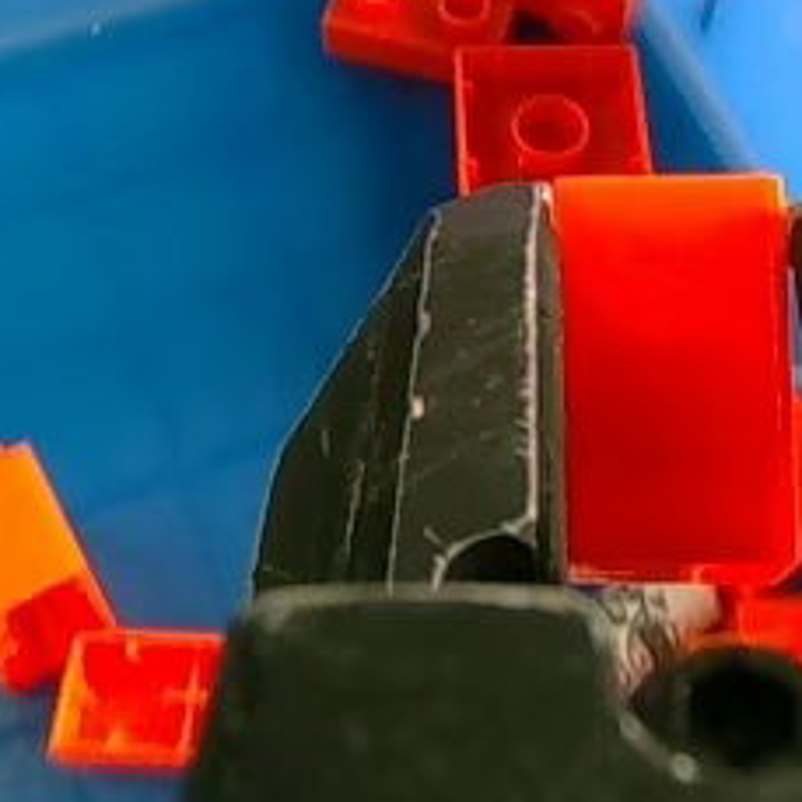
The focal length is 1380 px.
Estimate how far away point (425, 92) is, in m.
0.24
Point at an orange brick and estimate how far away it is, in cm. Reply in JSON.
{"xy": [670, 369], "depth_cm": 11.8}
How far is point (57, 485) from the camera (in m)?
0.20
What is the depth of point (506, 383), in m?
0.07
